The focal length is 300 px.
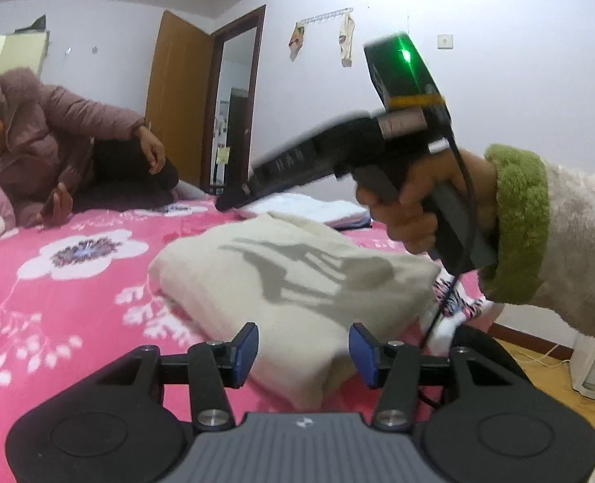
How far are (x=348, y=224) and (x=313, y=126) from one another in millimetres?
1278

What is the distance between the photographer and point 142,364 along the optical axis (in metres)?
0.077

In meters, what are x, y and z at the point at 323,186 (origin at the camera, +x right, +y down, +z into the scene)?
(0.156, -0.331, 1.790)

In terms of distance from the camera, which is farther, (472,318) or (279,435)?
(472,318)

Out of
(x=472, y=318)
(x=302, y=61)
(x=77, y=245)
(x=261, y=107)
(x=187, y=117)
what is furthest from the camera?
(x=187, y=117)

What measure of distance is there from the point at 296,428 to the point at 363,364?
59mm

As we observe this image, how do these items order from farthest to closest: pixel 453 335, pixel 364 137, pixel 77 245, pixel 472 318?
1. pixel 77 245
2. pixel 472 318
3. pixel 453 335
4. pixel 364 137

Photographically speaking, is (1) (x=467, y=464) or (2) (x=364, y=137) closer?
(1) (x=467, y=464)

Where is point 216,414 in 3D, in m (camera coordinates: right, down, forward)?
(-0.019, 0.040, 0.060)

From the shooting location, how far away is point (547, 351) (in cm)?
97.9

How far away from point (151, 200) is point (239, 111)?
8.740 ft

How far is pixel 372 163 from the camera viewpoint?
18.3 cm

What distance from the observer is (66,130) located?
668 millimetres

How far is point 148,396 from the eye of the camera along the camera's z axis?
2.48 inches

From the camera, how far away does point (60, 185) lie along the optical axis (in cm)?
54.1

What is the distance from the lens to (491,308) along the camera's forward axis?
1.211ft

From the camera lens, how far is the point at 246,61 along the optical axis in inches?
108.18

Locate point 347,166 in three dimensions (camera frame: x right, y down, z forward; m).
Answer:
(0.032, -0.048, 0.190)

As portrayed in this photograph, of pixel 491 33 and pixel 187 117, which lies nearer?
pixel 491 33

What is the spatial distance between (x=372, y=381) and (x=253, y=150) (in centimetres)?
229.6

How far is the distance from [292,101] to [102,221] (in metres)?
1.601

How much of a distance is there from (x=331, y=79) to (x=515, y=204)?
1.757 meters

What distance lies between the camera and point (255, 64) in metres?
2.104
